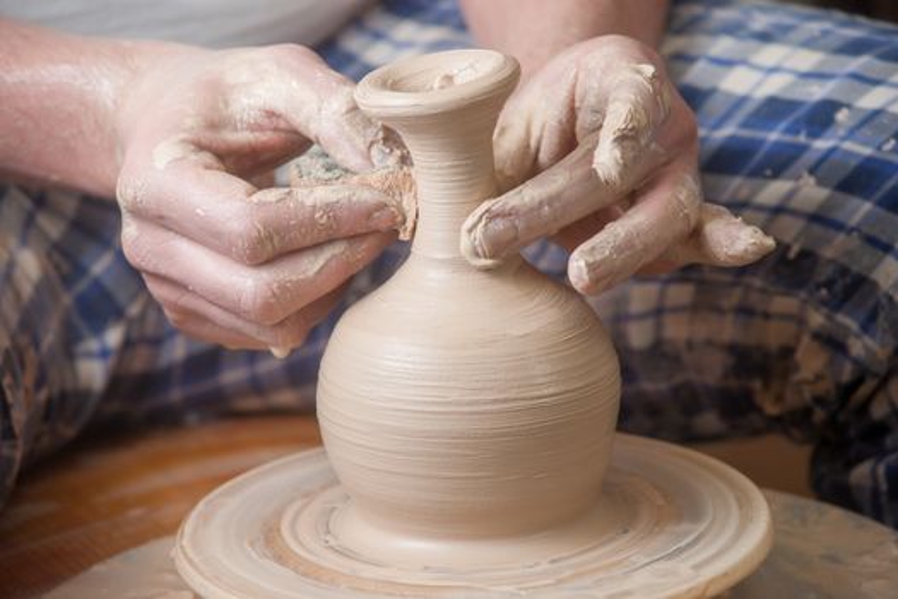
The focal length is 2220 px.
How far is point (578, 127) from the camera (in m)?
0.865
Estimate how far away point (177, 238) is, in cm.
87.2
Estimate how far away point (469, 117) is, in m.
0.791
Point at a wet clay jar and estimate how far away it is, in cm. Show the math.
Location: (462, 358)
Edge pixels: (447, 55), (467, 563)
Apparent size = √((467 - 447)² + (563 - 55)²) = 508 px
Real size ≈ 18.5 cm
Depth = focal length × real size / apparent size = 2220 × 18.5 / 508 = 80.8 cm
